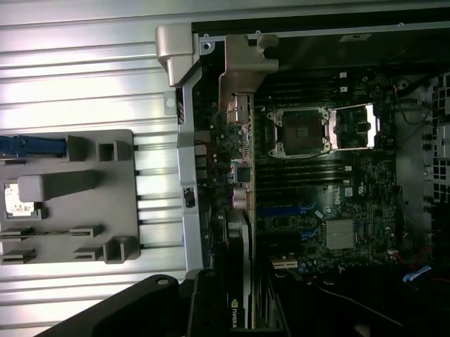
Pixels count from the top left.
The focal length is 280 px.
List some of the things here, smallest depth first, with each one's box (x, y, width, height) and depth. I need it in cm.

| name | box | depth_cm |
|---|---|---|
| blue plastic part | [0, 136, 66, 22] | 30.5 |
| blue plastic part | [402, 265, 30, 18] | 33.6 |
| silver cpu chip | [266, 107, 64, 52] | 41.3 |
| blue plastic part | [300, 227, 19, 14] | 41.4 |
| green computer motherboard | [194, 66, 208, 208] | 41.5 |
| open computer case | [156, 8, 294, 323] | 41.5 |
| blue plastic part | [257, 203, 59, 15] | 42.0 |

